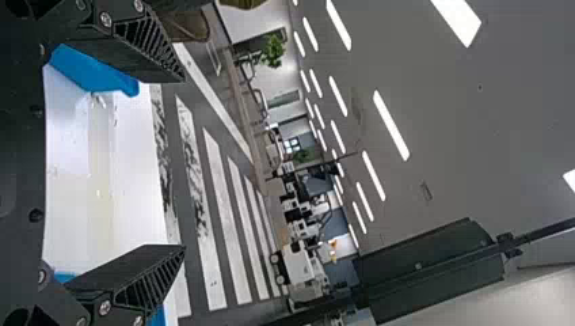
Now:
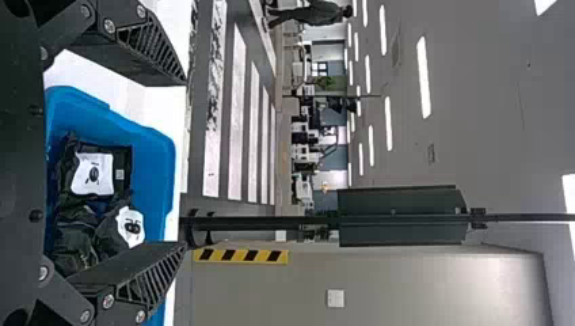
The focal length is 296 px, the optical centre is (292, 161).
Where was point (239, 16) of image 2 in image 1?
[205, 121]
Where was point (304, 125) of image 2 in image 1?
[294, 201]
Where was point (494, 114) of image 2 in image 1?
[469, 138]
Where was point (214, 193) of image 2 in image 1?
[222, 303]
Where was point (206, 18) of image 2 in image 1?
[175, 130]
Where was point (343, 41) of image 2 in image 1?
[306, 115]
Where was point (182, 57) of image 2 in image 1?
[153, 175]
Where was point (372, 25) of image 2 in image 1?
[326, 94]
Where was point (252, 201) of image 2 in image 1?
[265, 298]
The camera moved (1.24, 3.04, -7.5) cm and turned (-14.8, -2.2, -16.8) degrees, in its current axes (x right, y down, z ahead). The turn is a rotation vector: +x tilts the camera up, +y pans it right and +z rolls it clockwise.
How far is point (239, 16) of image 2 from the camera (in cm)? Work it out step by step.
Same point in image 1: (205, 121)
Lens distortion: small
Corrected for the turn = (205, 121) rotated by (14.8, 2.2, 16.8) degrees = (238, 16)
Shift in x = 238 - 239 = -1 px, too small to triangulate
Depth ≈ 394.4 cm
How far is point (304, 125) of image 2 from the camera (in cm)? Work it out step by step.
Same point in image 1: (294, 201)
Lens distortion: small
Corrected for the turn = (294, 201) rotated by (14.8, 2.2, 16.8) degrees = (305, 126)
Shift in x = 305 - 304 = 1 px, too small to triangulate
Depth ≈ 796.4 cm
